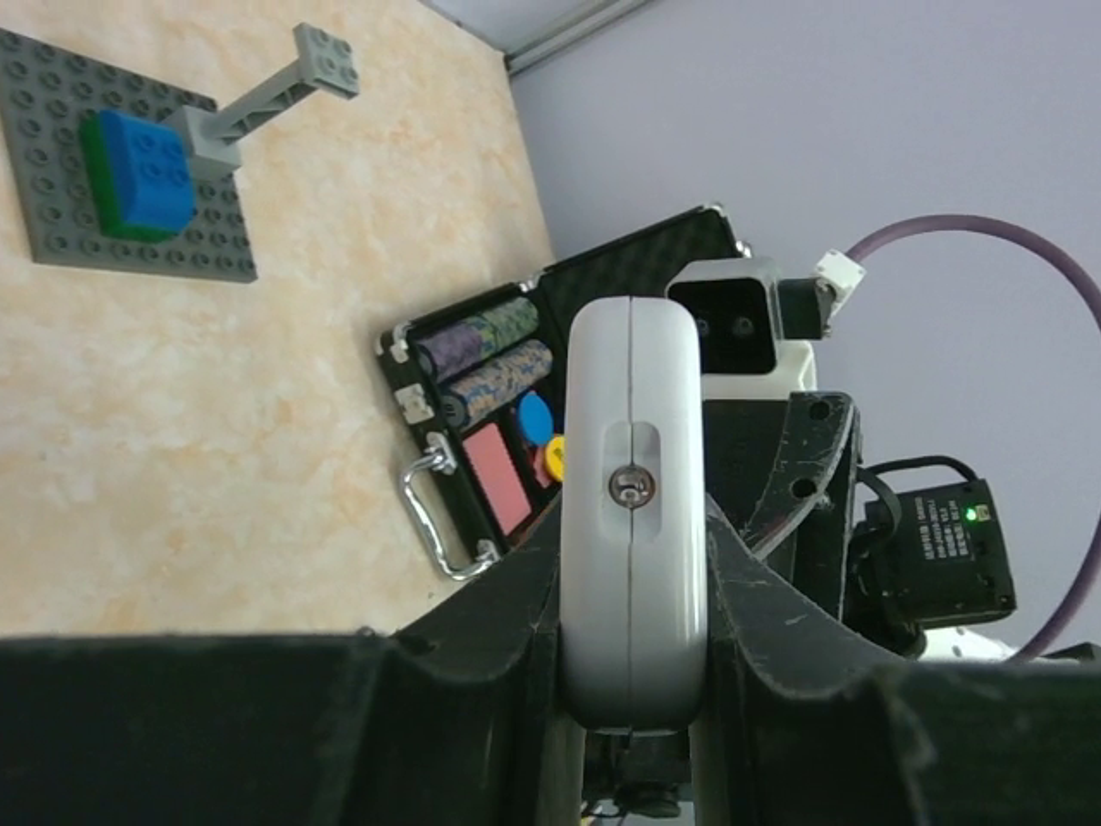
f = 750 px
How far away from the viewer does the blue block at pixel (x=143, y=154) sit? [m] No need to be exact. 0.40 m
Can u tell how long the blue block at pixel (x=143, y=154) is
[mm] 62 mm
